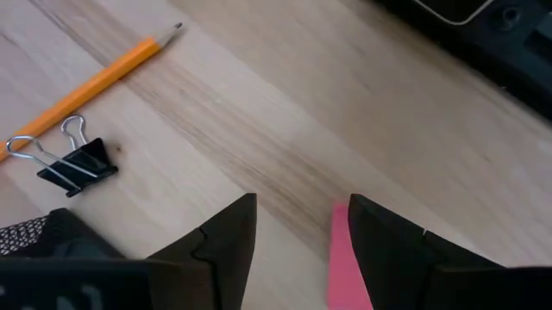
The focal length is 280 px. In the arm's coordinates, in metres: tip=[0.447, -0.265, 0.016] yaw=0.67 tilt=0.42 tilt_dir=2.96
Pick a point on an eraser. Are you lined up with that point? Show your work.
Eraser: at (340, 263)
Where the gripper would land: (311, 198)
Gap right in the image ≈ 0.012 m
Gap up in the image ≈ -0.028 m
Image right, in the arm's axes = (cos(yaw), sin(yaw)) = (cos(0.67), sin(0.67)) = (0.784, 0.621)
Image up, in the arm's axes = (-sin(yaw), cos(yaw)) = (-0.621, 0.784)
Move = gap right × image right + gap up × image up = 0.012 × (0.784, 0.621) + (-0.028) × (-0.621, 0.784) = (0.027, -0.015) m
New position = tip + move = (0.447, -0.265) + (0.027, -0.015) = (0.474, -0.280) m
Distance to move = √(0.027² + (-0.015)²) = 0.031 m
Lined up (within 0.02 m)? 0.031 ≥ 0.02, so no
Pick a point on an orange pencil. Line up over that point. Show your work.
Orange pencil: at (95, 82)
Where the gripper would land: (311, 198)
Gap right in the image ≈ -0.114 m
Gap up in the image ≈ 0.058 m
Image right, in the arm's axes = (cos(yaw), sin(yaw)) = (cos(0.67), sin(0.67)) = (0.784, 0.621)
Image up, in the arm's axes = (-sin(yaw), cos(yaw)) = (-0.621, 0.784)
Move = gap right × image right + gap up × image up = -0.114 × (0.784, 0.621) + 0.058 × (-0.621, 0.784) = (-0.125, -0.025) m
New position = tip + move = (0.447, -0.265) + (-0.125, -0.025) = (0.322, -0.290) m
Distance to move = √((-0.125)² + (-0.025)²) = 0.127 m
Lined up before the move (within 0.02 m)? 0.127 ≥ 0.02, so no
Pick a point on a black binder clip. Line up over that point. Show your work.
Black binder clip: at (73, 164)
Where the gripper would land: (311, 198)
Gap right in the image ≈ -0.122 m
Gap up in the image ≈ 0.015 m
Image right, in the arm's axes = (cos(yaw), sin(yaw)) = (cos(0.67), sin(0.67)) = (0.784, 0.621)
Image up, in the arm's axes = (-sin(yaw), cos(yaw)) = (-0.621, 0.784)
Move = gap right × image right + gap up × image up = -0.122 × (0.784, 0.621) + 0.015 × (-0.621, 0.784) = (-0.105, -0.064) m
New position = tip + move = (0.447, -0.265) + (-0.105, -0.064) = (0.342, -0.329) m
Distance to move = √((-0.105)² + (-0.064)²) = 0.123 m
Lined up before the move (within 0.02 m)? 0.123 ≥ 0.02, so no
